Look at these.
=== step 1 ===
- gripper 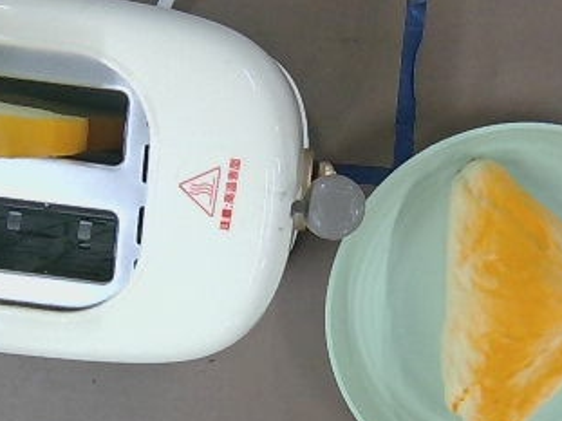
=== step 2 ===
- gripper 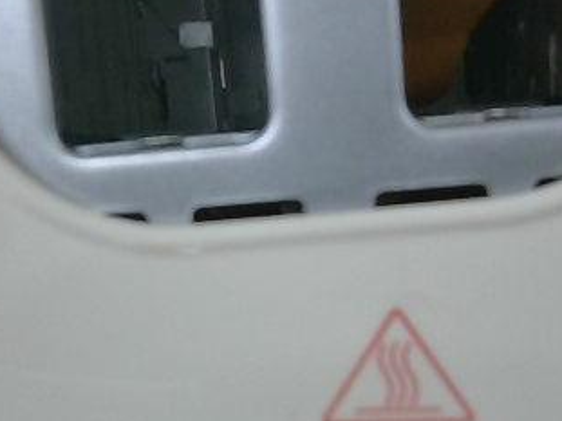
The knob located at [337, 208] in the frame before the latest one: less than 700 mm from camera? yep
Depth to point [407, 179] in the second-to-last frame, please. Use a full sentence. The estimated depth of point [407, 179] in the second-to-last frame from the camera is 426 mm.
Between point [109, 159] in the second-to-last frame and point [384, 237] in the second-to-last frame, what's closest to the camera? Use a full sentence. Looking at point [109, 159] in the second-to-last frame and point [384, 237] in the second-to-last frame, what sits nearer the lens is point [109, 159] in the second-to-last frame.
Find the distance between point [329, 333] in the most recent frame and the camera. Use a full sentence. The range from the camera to point [329, 333] in the most recent frame is 98 mm.
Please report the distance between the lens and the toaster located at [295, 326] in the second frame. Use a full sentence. The image puts the toaster located at [295, 326] in the second frame at a depth of 98 mm.
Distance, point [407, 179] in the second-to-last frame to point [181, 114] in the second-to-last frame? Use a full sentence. The estimated distance from point [181, 114] in the second-to-last frame to point [407, 179] in the second-to-last frame is 169 mm.
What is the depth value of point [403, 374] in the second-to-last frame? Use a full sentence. The camera's distance to point [403, 374] in the second-to-last frame comes out to 447 mm.
